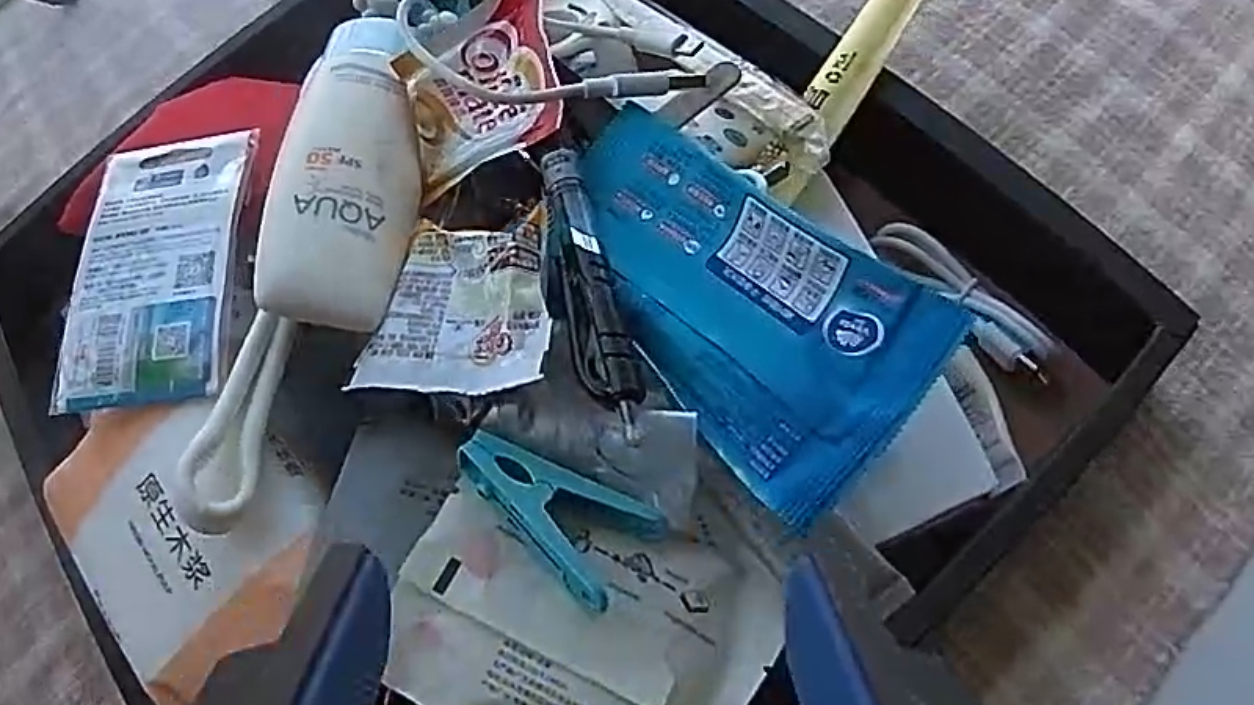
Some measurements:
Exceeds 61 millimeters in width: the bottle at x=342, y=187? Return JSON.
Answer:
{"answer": false}
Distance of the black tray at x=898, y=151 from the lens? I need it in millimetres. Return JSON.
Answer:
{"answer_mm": 306}
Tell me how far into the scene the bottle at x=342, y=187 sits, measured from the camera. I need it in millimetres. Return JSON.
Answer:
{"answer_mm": 269}
